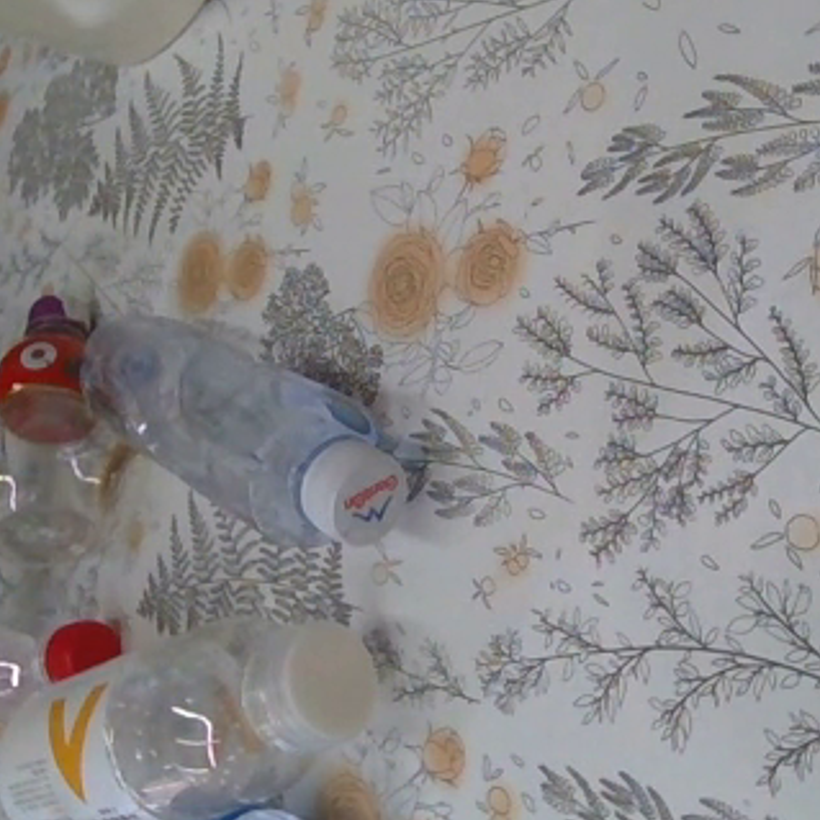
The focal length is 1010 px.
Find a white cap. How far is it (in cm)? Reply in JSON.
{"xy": [356, 489], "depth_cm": 31.8}
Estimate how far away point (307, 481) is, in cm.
32.5
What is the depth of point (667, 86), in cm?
29.7
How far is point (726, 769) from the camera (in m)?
0.255
